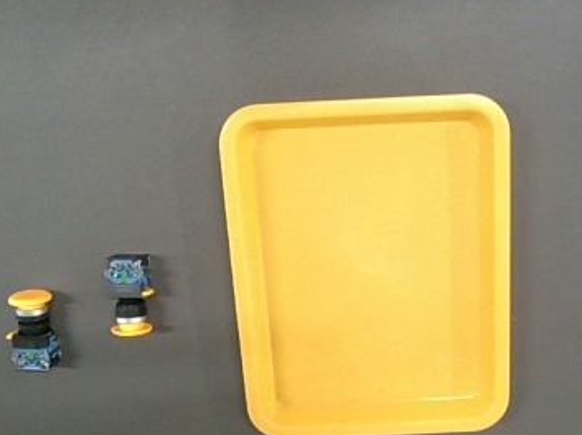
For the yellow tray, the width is 26.2 cm.
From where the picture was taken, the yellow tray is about 62.2 cm away.
